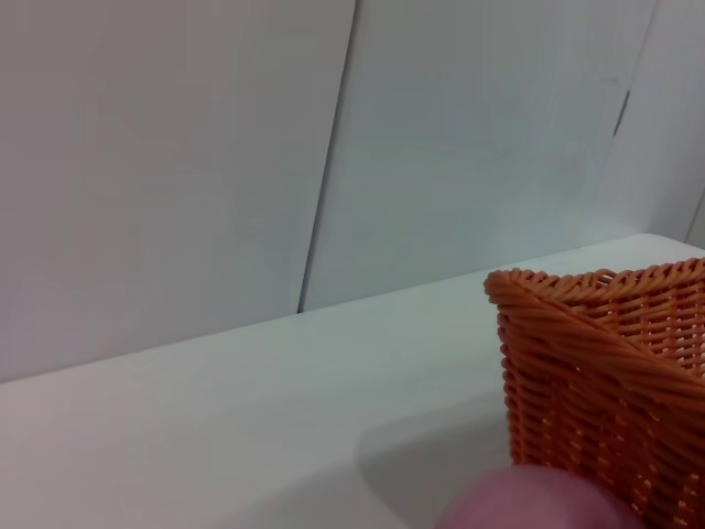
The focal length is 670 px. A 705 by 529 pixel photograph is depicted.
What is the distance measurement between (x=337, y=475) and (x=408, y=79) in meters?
0.269

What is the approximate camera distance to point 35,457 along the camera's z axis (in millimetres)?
332

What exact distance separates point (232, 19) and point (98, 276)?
16.5 cm

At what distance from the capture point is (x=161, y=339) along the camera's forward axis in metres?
0.442

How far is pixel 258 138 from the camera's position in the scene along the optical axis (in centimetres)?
41.6

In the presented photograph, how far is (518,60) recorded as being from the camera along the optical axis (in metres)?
0.537

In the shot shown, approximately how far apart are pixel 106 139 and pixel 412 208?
0.252 metres

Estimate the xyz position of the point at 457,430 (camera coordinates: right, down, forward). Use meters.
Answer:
(0.069, 0.101, 0.415)

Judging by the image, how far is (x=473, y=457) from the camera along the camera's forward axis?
0.393 metres

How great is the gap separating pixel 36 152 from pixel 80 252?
2.50 inches

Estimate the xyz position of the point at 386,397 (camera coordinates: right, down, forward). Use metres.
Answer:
(0.026, 0.084, 0.434)

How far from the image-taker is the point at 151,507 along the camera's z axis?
12.38 inches

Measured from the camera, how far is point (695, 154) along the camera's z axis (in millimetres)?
888

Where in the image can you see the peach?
[541,501]

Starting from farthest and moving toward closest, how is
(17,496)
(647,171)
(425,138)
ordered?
(647,171) → (425,138) → (17,496)

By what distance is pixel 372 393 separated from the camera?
1.430ft

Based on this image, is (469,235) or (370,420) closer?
(370,420)

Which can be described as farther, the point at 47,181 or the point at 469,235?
the point at 469,235
